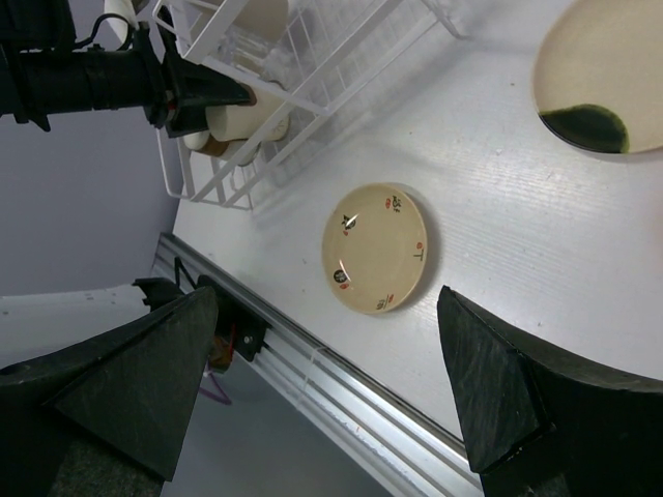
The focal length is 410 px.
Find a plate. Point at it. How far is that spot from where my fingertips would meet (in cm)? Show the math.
Where the fingertips would meet: at (324, 297), depth ≈ 14.9 cm
Plate: at (374, 240), depth ≈ 48.9 cm
Ahead = object depth - fingertip depth = 48.9 - 14.9 = 34.0 cm
Right of the fingertips ≈ 4.7 cm
Down from the fingertips ≈ -2.5 cm
Total distance = √(ahead² + right² + down²) = √(34.0² + 4.7² + (-2.5)²) = 34.4 cm
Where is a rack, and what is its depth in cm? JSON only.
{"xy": [305, 59], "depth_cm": 59.8}
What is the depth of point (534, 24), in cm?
38.5
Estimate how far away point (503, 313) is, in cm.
38.4
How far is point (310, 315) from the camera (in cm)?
55.4
